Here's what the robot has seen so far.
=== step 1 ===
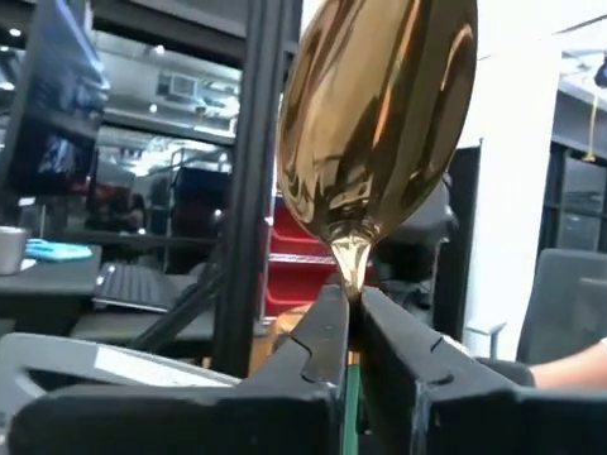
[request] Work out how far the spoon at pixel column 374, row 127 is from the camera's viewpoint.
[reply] ~10 centimeters
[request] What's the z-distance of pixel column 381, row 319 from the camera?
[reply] ~8 centimeters
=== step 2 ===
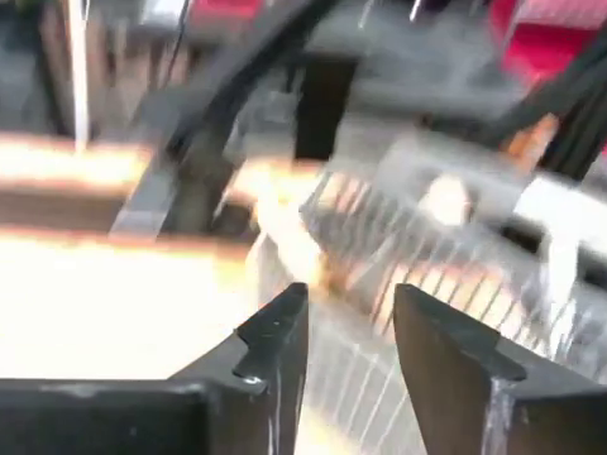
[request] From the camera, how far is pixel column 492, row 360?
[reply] ~6 centimeters
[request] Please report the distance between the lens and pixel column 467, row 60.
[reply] ~91 centimeters
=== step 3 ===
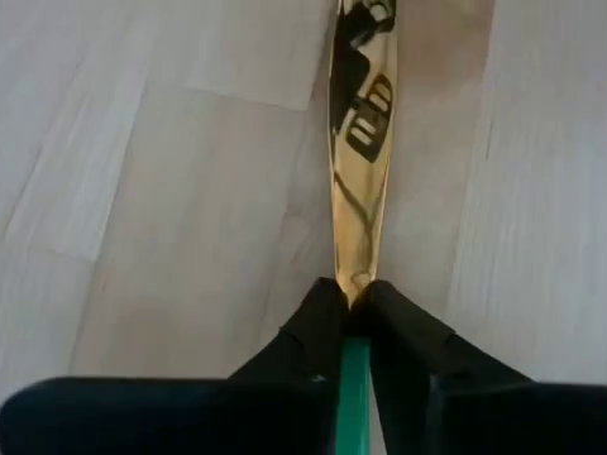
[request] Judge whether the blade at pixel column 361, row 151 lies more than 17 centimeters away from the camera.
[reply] no
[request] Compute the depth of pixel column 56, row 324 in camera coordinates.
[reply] ~9 centimeters
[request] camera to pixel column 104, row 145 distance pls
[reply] ~10 centimeters
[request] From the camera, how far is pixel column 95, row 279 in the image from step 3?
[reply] ~9 centimeters
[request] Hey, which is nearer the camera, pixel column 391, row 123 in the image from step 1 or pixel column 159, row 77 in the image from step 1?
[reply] pixel column 391, row 123 in the image from step 1
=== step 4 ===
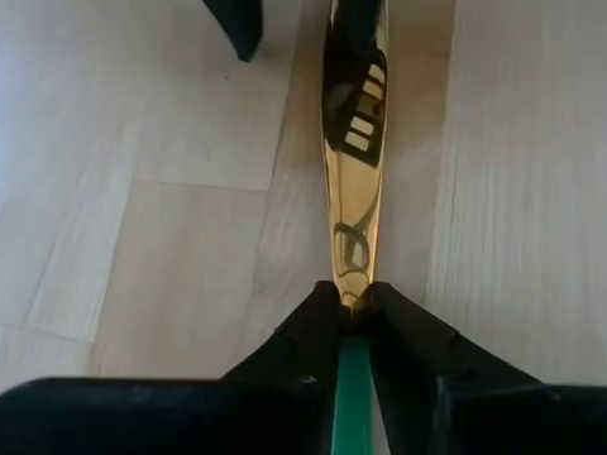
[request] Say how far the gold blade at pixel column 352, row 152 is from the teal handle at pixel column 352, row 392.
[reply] ~6 centimeters
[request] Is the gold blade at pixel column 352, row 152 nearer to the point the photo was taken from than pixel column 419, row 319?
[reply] no
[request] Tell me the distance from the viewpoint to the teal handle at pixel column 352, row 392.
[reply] ~10 centimeters
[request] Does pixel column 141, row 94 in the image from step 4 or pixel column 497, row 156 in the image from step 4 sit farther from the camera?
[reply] pixel column 141, row 94 in the image from step 4
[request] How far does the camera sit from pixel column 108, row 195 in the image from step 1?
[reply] ~330 centimeters
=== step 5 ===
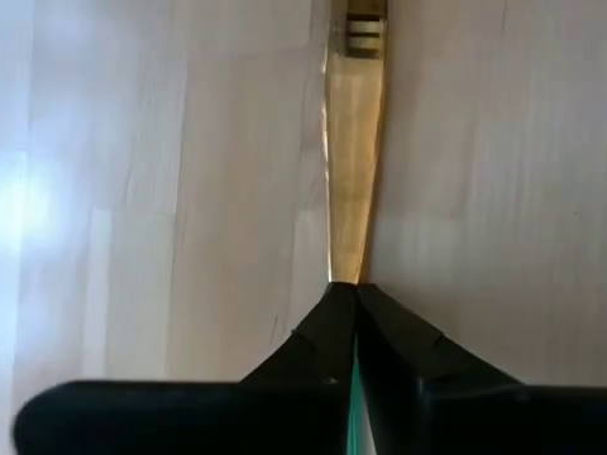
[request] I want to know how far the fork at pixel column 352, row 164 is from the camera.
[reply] ~12 centimeters
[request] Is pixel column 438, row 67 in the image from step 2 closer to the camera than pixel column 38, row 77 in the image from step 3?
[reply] no
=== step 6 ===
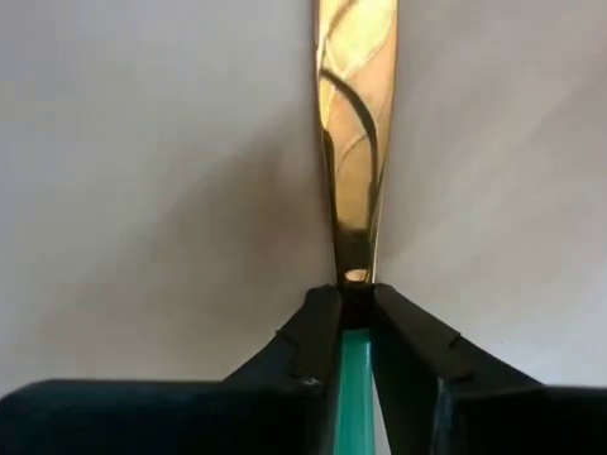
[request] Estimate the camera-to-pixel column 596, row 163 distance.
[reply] ~14 centimeters
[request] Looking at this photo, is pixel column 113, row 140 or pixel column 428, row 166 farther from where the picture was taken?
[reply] pixel column 428, row 166
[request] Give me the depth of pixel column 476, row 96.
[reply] ~12 centimeters
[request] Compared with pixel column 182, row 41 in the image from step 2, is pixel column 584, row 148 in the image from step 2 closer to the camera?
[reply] yes
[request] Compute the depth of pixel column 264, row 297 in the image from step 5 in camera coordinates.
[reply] ~13 centimeters
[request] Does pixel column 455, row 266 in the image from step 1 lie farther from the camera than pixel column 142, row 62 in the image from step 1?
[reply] no
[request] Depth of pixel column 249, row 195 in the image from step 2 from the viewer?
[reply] ~56 centimeters
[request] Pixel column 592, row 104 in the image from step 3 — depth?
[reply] ~10 centimeters
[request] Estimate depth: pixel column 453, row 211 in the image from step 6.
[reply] ~13 centimeters
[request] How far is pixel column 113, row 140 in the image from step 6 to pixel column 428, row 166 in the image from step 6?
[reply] ~9 centimeters
